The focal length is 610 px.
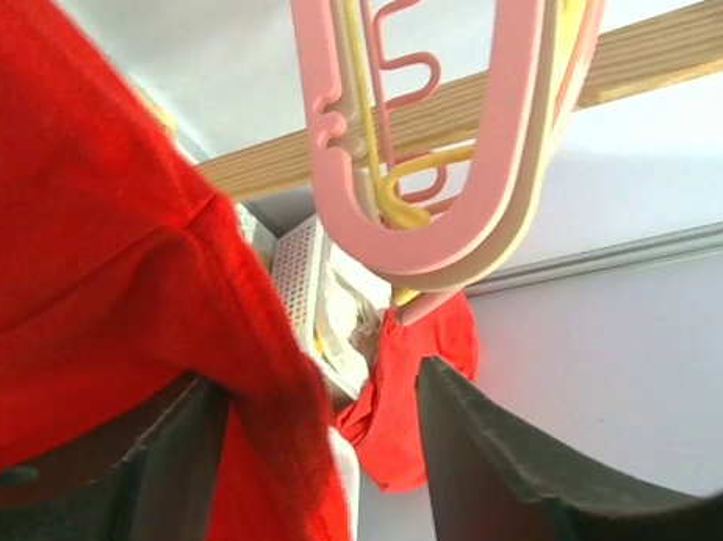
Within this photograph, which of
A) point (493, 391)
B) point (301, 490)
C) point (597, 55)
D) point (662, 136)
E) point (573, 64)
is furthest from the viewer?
point (493, 391)

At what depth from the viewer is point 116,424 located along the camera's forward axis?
96mm

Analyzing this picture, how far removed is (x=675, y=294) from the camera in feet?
3.014

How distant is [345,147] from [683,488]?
2.524 feet

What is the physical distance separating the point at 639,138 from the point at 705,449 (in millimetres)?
415

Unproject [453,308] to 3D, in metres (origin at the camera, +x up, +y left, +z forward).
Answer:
(-0.061, -0.144, 0.966)

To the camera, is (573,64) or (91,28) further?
(91,28)

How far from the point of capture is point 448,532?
0.373 ft

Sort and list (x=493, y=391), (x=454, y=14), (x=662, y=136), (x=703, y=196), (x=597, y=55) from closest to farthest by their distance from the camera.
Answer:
(x=597, y=55)
(x=454, y=14)
(x=662, y=136)
(x=703, y=196)
(x=493, y=391)

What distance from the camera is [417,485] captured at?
91.1 centimetres

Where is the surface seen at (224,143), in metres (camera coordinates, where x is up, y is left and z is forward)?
(0.168, 0.182, 0.803)

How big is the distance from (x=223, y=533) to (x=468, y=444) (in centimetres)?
7.6

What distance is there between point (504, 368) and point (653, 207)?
32.8 centimetres

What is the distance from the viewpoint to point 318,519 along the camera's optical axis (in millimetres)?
134

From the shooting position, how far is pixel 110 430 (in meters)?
0.093

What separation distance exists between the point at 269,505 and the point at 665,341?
89.0cm

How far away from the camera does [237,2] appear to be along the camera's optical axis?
62.8 centimetres

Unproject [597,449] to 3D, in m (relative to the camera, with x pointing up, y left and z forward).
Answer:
(-0.256, -0.335, 0.867)

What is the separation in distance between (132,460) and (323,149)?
18.0 centimetres

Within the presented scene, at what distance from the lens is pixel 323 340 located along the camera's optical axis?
784 mm

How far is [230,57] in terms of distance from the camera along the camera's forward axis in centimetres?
68.8

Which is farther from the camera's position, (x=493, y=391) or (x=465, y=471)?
(x=493, y=391)

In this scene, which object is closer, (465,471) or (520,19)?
(465,471)
